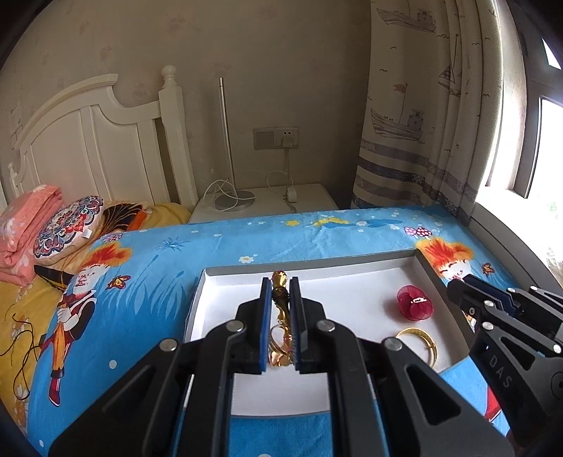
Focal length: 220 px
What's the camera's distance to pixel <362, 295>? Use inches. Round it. Somewhere near 10 inches.
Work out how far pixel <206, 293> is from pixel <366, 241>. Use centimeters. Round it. My estimate is 25 centimeters.
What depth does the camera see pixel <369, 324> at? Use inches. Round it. Roughly 8 inches.
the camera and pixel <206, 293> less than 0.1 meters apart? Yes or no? No
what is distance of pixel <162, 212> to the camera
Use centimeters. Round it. 73 centimeters from the camera.
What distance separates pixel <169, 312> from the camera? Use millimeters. I'd estimate 230 millimeters.
